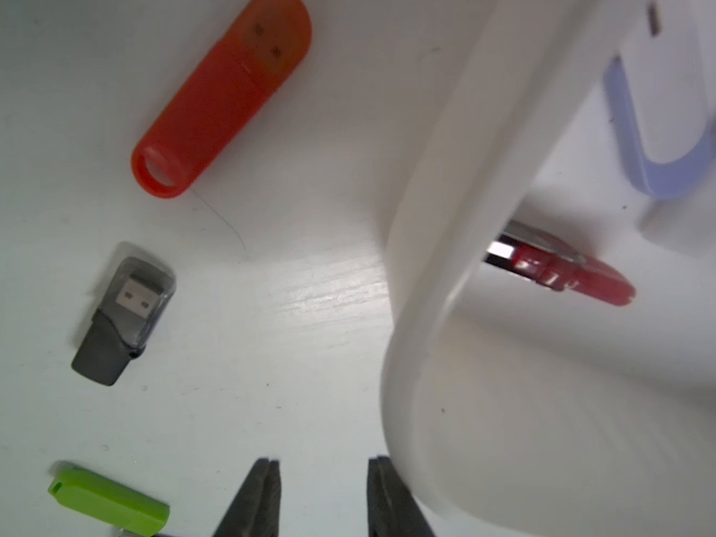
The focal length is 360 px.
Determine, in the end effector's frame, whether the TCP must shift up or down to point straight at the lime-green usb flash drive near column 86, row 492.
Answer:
down
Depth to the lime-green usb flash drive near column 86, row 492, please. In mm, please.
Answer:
175
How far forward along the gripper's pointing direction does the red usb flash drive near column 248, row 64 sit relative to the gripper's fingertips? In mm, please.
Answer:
41
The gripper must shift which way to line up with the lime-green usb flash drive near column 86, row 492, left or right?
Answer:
left
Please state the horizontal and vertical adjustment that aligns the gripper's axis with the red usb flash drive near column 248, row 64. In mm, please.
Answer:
left by 20 / up by 90
